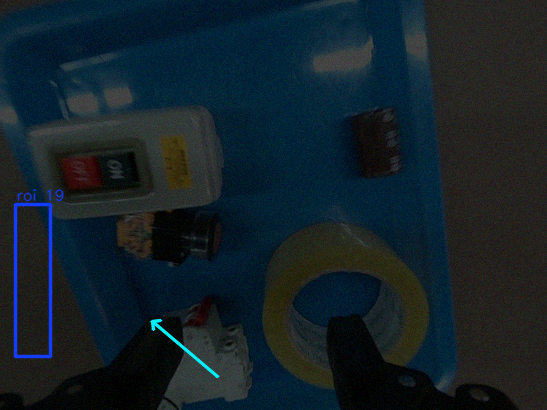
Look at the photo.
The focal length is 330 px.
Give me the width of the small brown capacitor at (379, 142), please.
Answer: Around 2.9 cm
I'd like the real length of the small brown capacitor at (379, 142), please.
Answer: Around 4.3 cm
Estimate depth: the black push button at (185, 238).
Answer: Around 21.9 cm
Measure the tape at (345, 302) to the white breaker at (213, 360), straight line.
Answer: Around 11.3 cm
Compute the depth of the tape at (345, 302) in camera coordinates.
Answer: Around 27.3 cm
